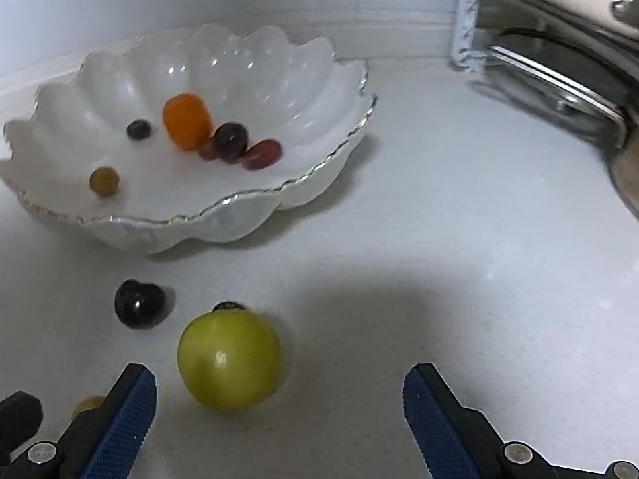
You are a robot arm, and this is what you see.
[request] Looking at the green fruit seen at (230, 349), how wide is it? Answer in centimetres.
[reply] 4.6 cm
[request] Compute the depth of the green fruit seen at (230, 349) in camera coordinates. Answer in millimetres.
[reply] 169 mm
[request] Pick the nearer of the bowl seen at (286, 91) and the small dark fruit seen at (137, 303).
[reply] the small dark fruit
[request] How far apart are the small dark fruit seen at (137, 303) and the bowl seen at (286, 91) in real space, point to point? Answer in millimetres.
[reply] 236 mm
